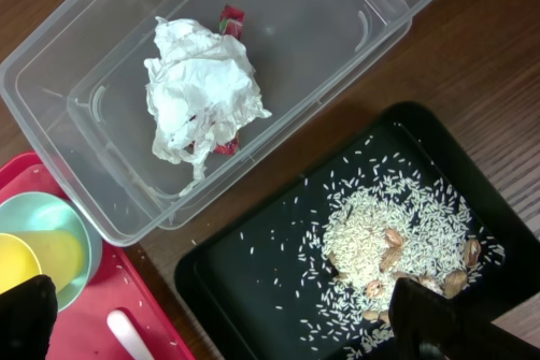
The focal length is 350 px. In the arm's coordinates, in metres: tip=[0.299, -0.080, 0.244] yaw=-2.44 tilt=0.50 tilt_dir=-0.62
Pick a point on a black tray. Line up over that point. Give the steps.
Black tray: pixel (229, 291)
Spot straight below the gripper: (258, 214)
Error right in the picture: about -0.028 m
Error up in the picture: about -0.078 m
Picture right, in the arm's axes = (cos(yaw), sin(yaw)) = (cos(-2.44), sin(-2.44)) = (-0.764, -0.645)
Picture up, in the arm's axes = (-sin(yaw), cos(yaw)) = (0.645, -0.764)
Move = error right * picture right + error up * picture up = -0.028 * (-0.764, -0.645) + (-0.078) * (0.645, -0.764) = (-0.029, 0.078) m
Goal = tip + move = (0.299, -0.080) + (-0.029, 0.078) = (0.270, -0.002) m
Distance to move = sqrt((-0.029)^2 + 0.078^2) = 0.083 m
Lined up before moving (within 0.02 m)? 0.083 >= 0.02, so no
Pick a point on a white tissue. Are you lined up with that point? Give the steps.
White tissue: pixel (202, 87)
Spot straight below the gripper: (258, 214)
Error right in the picture: about -0.047 m
Error up in the picture: about 0.116 m
Picture right, in the arm's axes = (cos(yaw), sin(yaw)) = (cos(-2.44), sin(-2.44)) = (-0.764, -0.645)
Picture up, in the arm's axes = (-sin(yaw), cos(yaw)) = (0.645, -0.764)
Move = error right * picture right + error up * picture up = -0.047 * (-0.764, -0.645) + 0.116 * (0.645, -0.764) = (0.111, -0.058) m
Goal = tip + move = (0.299, -0.080) + (0.111, -0.058) = (0.410, -0.138) m
Distance to move = sqrt(0.111^2 + (-0.058)^2) = 0.125 m
Lined up (within 0.02 m)? 0.125 >= 0.02, so no
